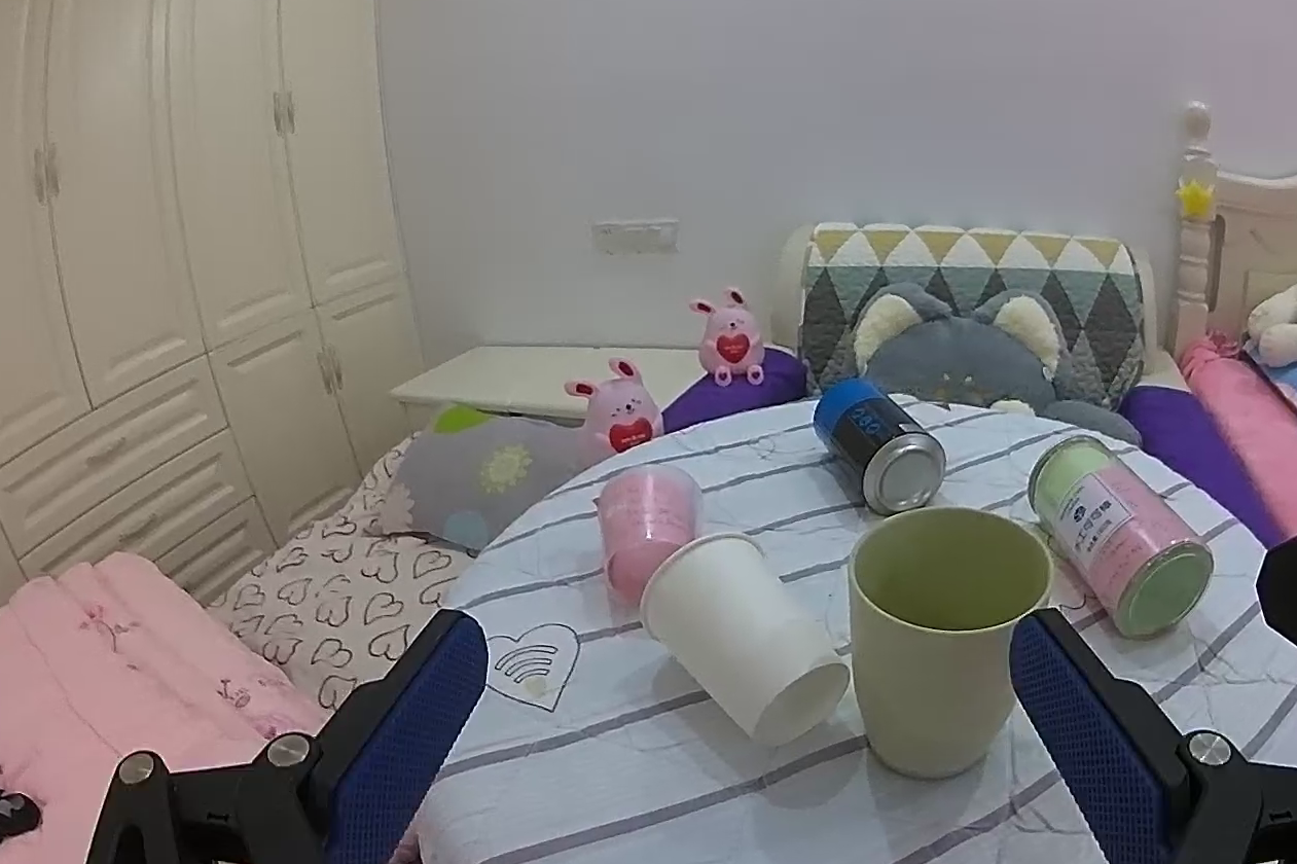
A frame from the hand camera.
If the pink cup near (652, 503) should be pushed away from the blue can near (898, 462), do the fingers go on its right or left side in the camera image? Answer: Right.
After a horizontal flip of the picture, would the green cup near (943, 582) sit further to the left or right than the pink cup near (652, 503)? Answer: Left.
Suppose the image is mirrored top-to-bottom; is the white cup near (715, 601) then positioned lower in it than the blue can near (898, 462)? Answer: No.
Right or left: which direction should I push the green cup near (943, 582) to widen its gap from the photo's centre line? Answer: Right.
